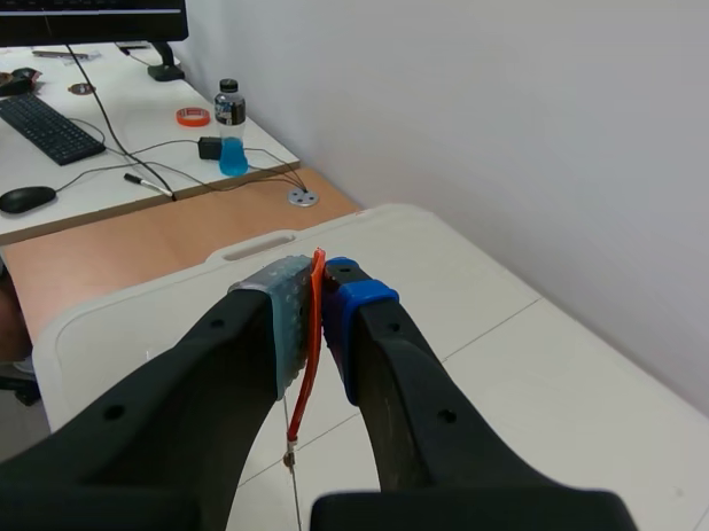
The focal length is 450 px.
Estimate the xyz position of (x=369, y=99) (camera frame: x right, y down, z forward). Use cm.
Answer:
(3.2, -34.0, 91.3)

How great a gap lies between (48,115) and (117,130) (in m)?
0.18

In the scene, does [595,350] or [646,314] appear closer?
[595,350]

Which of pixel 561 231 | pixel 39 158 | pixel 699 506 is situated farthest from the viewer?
pixel 39 158

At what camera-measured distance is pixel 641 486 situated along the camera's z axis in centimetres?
42.0

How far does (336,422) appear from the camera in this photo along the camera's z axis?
1.427 ft

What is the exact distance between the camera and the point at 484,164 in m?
0.75

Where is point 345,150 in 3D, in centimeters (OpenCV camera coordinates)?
(-2.0, -26.6, 104.3)

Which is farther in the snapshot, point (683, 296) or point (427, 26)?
point (427, 26)

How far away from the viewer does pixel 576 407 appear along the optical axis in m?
0.48

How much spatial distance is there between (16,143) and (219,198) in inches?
21.08

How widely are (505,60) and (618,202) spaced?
0.26 metres

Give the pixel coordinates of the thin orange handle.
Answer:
[312,337]

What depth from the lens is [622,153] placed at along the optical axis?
568mm

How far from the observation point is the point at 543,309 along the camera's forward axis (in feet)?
1.91

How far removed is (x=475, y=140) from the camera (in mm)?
745

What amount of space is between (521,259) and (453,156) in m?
0.22

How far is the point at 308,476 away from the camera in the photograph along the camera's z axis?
1.289ft
